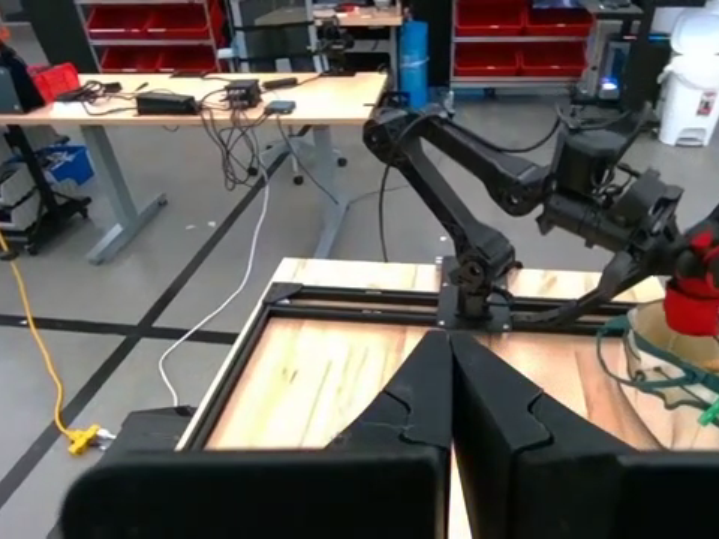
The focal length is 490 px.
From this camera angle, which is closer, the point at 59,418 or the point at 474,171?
the point at 474,171

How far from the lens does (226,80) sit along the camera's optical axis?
7.946 ft

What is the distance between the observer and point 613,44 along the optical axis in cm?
357.9

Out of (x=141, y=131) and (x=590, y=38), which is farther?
(x=141, y=131)

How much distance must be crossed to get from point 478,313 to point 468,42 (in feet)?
13.231

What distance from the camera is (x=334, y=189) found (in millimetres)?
2832

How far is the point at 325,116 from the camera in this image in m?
2.024

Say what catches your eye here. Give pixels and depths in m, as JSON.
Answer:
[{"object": "gloves", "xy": [709, 277], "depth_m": 0.524}]

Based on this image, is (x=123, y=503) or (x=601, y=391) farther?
(x=601, y=391)

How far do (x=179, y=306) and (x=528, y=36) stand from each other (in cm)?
353.4

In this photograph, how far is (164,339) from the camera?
2.187 m

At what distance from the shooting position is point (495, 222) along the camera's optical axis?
281.2 cm

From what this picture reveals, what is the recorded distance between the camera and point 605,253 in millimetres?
2466

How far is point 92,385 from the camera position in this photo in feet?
6.546

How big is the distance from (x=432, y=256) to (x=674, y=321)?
1959 millimetres

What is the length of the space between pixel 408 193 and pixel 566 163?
8.385 ft

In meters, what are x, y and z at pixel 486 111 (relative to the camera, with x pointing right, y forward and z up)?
(1.121, 4.198, 1.395)

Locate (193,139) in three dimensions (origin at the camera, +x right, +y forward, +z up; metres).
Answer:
(-1.342, 4.109, 1.060)
